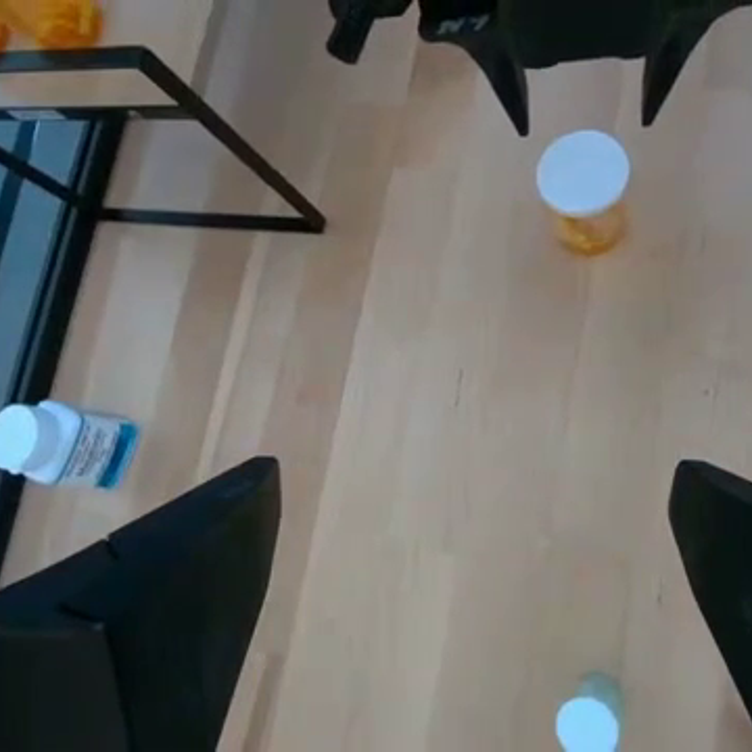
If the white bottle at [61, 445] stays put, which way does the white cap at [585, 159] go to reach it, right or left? left
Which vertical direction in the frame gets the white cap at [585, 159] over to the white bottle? down
